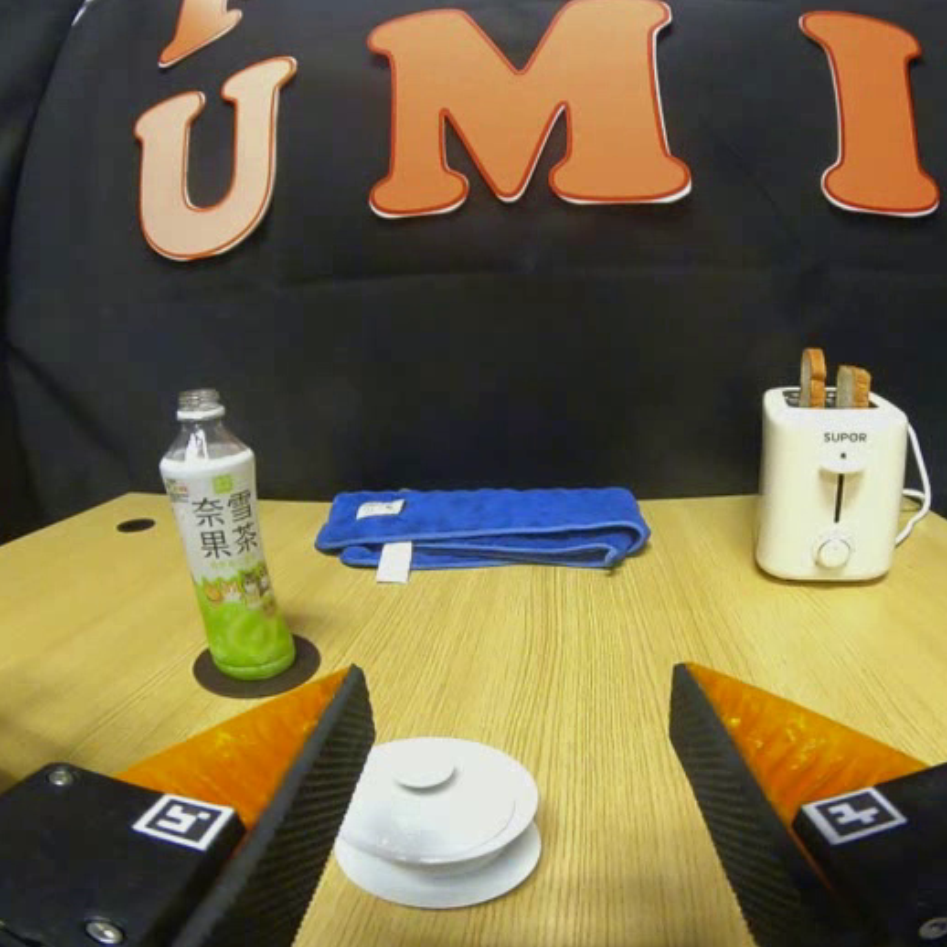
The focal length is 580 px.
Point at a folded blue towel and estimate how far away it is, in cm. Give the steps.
Location: (481, 521)
Edge pixels: (317, 538), (649, 531)
Size in the image = sqrt((649 - 317)^2 + (538 - 531)^2) = 332 px
True size: about 34.8 cm
Depth = focal length * true size / size in the image = 580 * 34.8 / 332 = 60.8 cm
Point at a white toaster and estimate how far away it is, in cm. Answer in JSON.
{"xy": [832, 485], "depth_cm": 42.5}
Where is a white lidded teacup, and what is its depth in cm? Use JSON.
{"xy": [437, 816], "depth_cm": 17.0}
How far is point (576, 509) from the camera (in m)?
0.616
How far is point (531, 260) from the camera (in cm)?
65.8
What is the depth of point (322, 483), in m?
0.772
